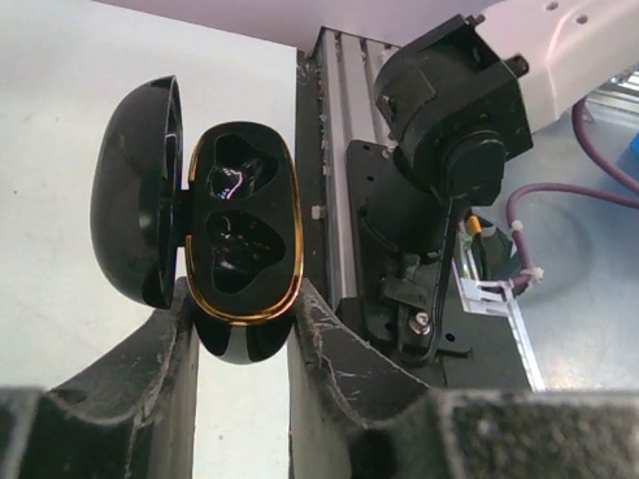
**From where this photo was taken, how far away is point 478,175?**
Approximately 316 mm.

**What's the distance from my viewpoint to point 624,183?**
Approximately 553 mm.

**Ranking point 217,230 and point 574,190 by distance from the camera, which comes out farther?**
Point 574,190.

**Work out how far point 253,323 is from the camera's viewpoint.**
Approximately 102 mm.

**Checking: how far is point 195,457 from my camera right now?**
Approximately 272 mm.

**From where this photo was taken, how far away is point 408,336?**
Approximately 348 mm.

